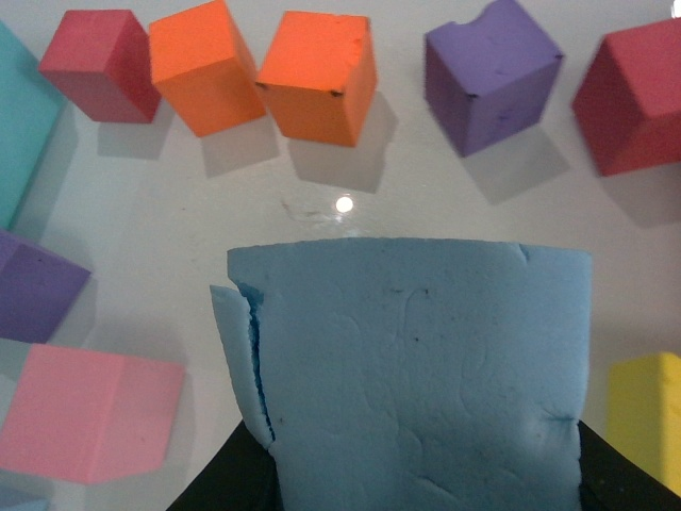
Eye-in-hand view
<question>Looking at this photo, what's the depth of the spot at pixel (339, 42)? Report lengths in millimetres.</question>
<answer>273</answer>
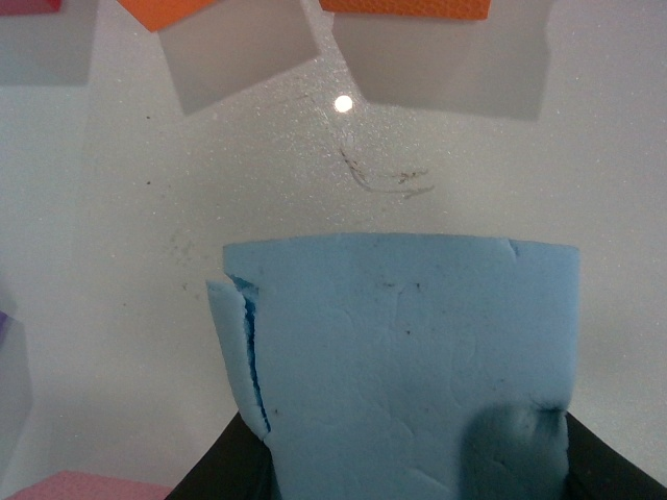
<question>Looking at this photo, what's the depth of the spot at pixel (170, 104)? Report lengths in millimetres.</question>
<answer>176</answer>
